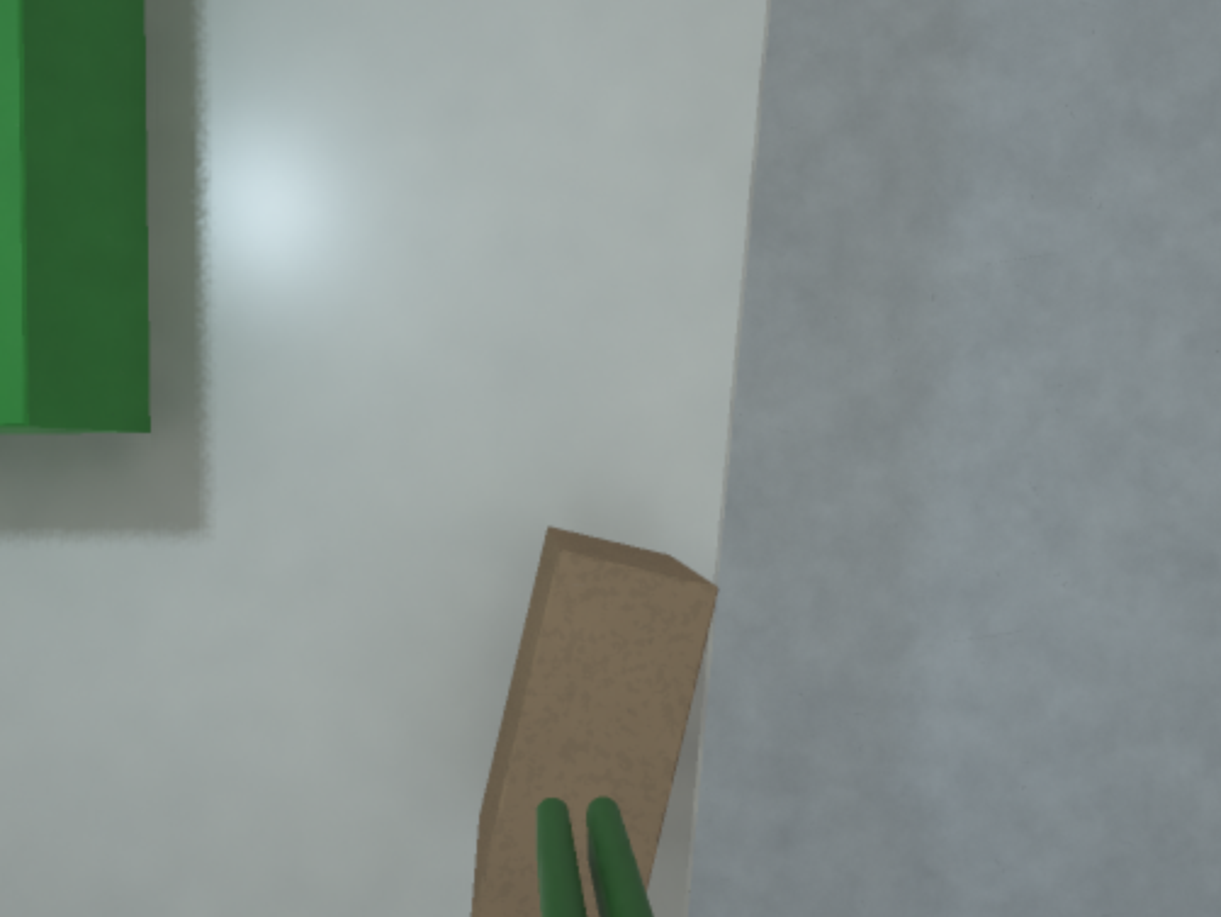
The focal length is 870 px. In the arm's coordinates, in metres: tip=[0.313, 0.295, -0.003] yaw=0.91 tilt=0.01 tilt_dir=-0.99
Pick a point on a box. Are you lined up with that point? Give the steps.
Box: at (589, 716)
Where the gripper would land: (554, 699)
Offset right in the image ~ 0.009 m
Offset up in the image ~ -0.005 m
Image right, in the arm's axes = (cos(yaw), sin(yaw)) = (cos(0.91), sin(0.91)) = (0.614, 0.790)
Image up, in the arm's axes = (-sin(yaw), cos(yaw)) = (-0.790, 0.614)
Move = offset right * image right + offset up * image up = 0.009 * (0.614, 0.790) + (-0.005) * (-0.790, 0.614) = (0.009, 0.004) m
Target = tip + move = (0.313, 0.295) + (0.009, 0.004) = (0.322, 0.299) m
Length of the move = sqrt(0.009**2 + 0.004**2) = 0.010 m
Lined up (within 0.02 m)? 0.010 < 0.02, so yes
